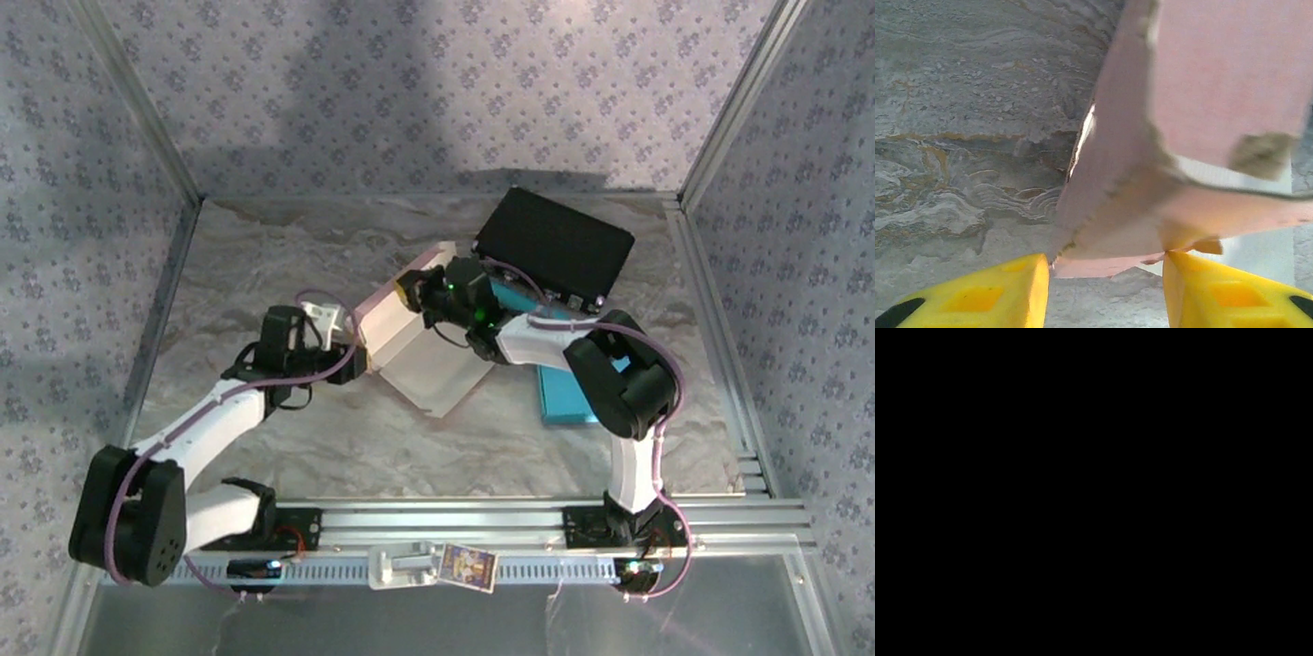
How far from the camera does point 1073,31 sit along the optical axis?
21.9cm

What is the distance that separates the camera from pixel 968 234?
0.158 meters

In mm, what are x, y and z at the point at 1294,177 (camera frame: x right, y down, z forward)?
(195, 14, 279)

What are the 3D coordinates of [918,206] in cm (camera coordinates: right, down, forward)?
(-9.0, 2.2, 15.2)

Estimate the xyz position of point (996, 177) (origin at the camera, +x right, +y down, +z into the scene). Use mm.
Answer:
(-56, 8, 171)

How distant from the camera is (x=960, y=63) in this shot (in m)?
0.179

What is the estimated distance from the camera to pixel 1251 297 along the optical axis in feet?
0.221

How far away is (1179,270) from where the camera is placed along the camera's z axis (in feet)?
0.248

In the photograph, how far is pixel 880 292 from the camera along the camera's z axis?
0.137 meters

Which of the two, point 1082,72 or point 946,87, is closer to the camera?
point 946,87

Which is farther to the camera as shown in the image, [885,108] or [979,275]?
[885,108]

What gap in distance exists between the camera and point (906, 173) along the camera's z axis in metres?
0.154

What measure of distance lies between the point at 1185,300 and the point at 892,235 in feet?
0.464

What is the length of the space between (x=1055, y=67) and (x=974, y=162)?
0.284ft

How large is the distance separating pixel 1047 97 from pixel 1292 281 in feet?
0.811

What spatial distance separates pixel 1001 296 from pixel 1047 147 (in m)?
0.129

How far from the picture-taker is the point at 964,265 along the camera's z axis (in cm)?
15.3

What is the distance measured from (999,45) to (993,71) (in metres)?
0.020

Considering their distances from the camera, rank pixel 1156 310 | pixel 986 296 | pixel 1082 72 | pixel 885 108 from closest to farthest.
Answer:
pixel 986 296 → pixel 885 108 → pixel 1156 310 → pixel 1082 72

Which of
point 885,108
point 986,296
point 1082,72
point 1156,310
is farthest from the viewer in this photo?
point 1082,72

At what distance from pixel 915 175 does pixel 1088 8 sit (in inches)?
6.91

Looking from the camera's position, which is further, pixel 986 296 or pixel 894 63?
pixel 894 63

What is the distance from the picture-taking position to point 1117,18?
241mm
